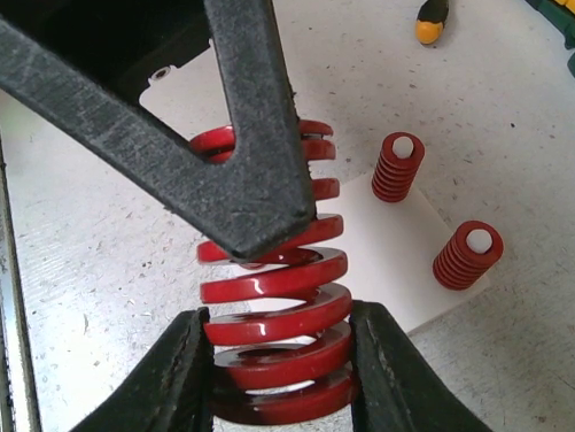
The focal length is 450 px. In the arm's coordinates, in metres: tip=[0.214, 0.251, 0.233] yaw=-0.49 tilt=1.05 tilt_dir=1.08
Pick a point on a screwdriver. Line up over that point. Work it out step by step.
Screwdriver: at (436, 5)
Going straight down, the gripper lands at: (274, 329)
Error right in the picture: about 0.162 m
Error up in the picture: about 0.368 m
Picture right, in the arm's axes = (cos(yaw), sin(yaw)) = (cos(-0.49), sin(-0.49)) = (0.882, -0.471)
Picture up, in the arm's axes = (-sin(yaw), cos(yaw)) = (0.471, 0.882)
Move = error right * picture right + error up * picture up = 0.162 * (0.882, -0.471) + 0.368 * (0.471, 0.882) = (0.316, 0.248) m
Target = tip + move = (0.214, 0.251) + (0.316, 0.248) = (0.530, 0.499) m
Length of the move = sqrt(0.316^2 + 0.248^2) = 0.402 m
Lined up already (within 0.02 m)? 0.402 >= 0.02, so no
